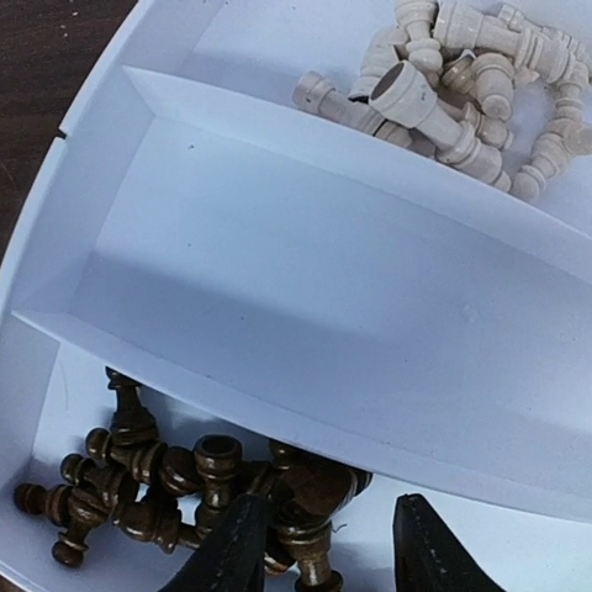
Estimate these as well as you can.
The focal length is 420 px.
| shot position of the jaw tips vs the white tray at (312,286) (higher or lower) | lower |
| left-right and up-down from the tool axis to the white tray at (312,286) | left 0.5 cm / up 3.6 cm |
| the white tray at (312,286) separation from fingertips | 6.9 cm |
